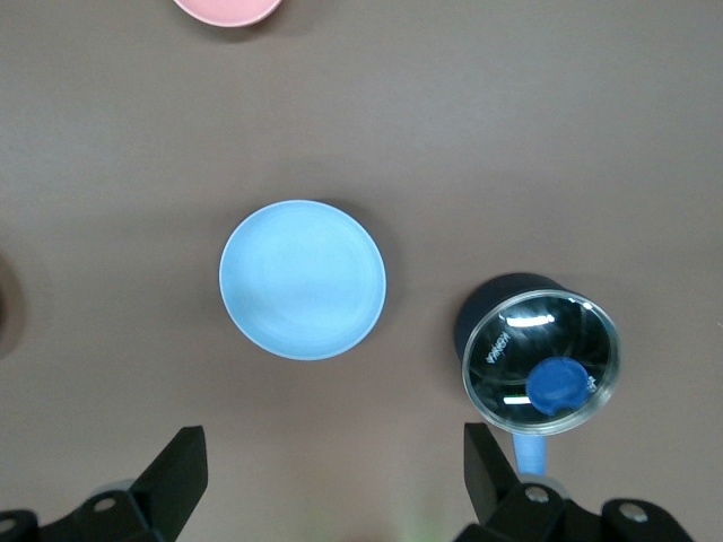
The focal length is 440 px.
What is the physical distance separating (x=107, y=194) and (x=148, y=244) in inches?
2.91

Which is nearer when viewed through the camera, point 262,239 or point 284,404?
point 262,239

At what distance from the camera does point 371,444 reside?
1.978 ft

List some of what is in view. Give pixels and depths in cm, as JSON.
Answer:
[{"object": "light blue matte plate", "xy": [302, 280], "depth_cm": 54.3}]

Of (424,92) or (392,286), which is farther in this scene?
(392,286)

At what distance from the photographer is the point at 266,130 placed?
0.499 meters

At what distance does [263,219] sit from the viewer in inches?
20.32

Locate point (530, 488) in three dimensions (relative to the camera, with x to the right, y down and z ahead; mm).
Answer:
(41, 53, 106)

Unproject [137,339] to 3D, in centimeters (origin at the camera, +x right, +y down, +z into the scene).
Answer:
(-29.7, 8.7, 56.9)

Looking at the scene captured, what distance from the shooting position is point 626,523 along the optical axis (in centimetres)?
9.1

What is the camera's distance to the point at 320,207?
0.512m

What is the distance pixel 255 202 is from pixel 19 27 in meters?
0.311

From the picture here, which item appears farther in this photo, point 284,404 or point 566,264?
point 284,404

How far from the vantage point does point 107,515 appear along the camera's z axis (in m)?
0.099

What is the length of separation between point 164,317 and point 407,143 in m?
0.374

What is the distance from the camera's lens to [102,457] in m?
0.617

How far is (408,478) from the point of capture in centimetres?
61.7

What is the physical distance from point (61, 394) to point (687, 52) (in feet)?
2.851
